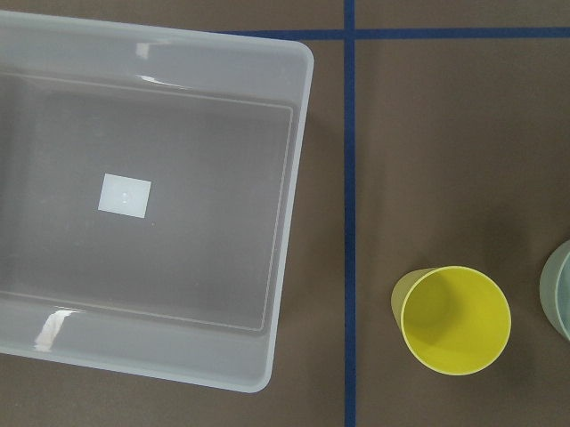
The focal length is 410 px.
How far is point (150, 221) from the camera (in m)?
0.384
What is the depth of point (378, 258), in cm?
37.6
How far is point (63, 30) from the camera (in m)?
0.308
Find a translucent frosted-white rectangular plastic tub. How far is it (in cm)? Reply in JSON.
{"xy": [151, 140], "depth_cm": 38.9}
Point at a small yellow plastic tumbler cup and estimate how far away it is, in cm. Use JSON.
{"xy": [451, 313], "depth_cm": 36.5}
